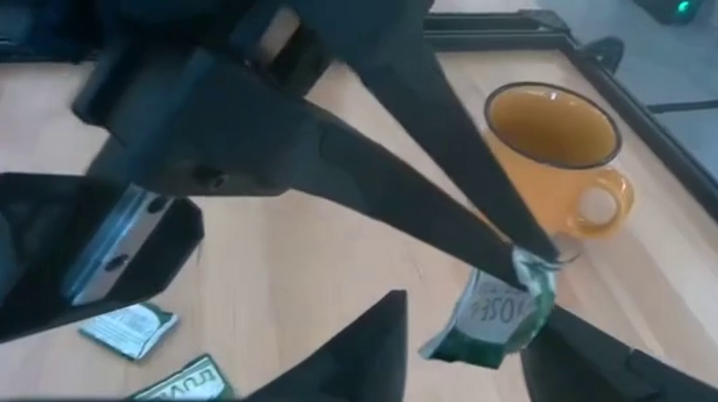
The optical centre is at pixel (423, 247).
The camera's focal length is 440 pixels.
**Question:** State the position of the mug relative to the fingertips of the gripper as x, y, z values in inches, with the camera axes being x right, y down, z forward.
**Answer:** 4.0, -4.4, 10.7

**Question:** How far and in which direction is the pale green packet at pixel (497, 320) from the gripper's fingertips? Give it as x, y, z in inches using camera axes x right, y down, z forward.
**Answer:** 0.2, -0.1, -0.5

